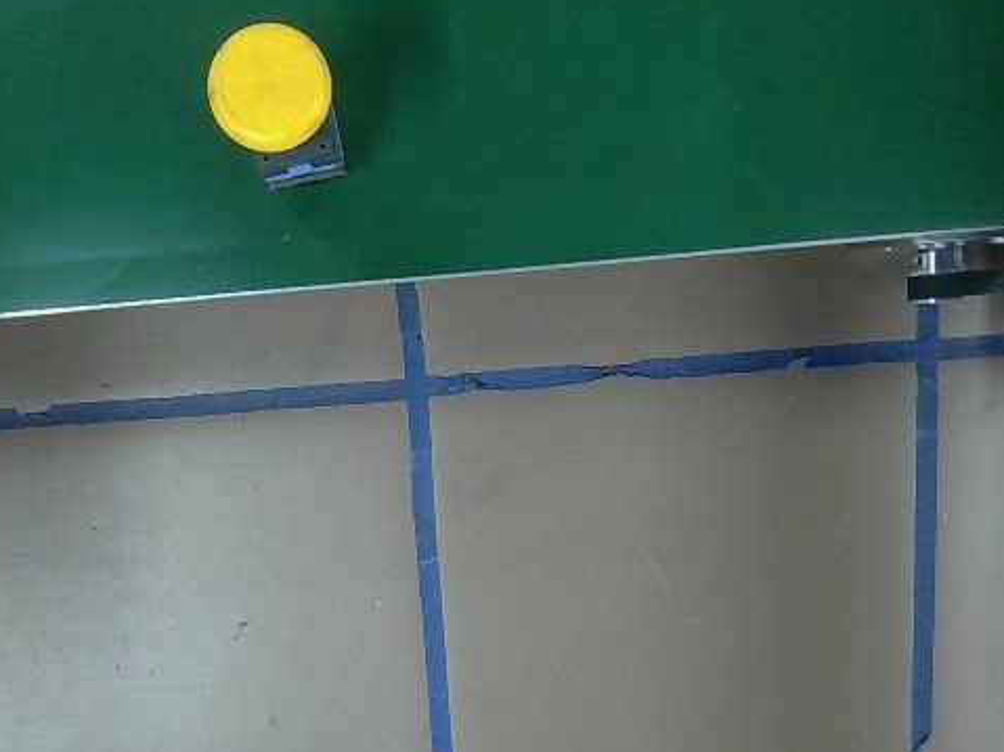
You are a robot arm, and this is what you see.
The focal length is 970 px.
Q: How wide is the yellow button where the fingers would close on it, in mm? Reply in plain English.
A: About 41 mm, judging by the image.
Q: The yellow button — how long is it, in mm? Reply in plain English.
A: Roughly 58 mm.
Q: Estimate the distance from the camera to the yellow button. (in mm) Reply in plain English.
A: Maybe 328 mm.
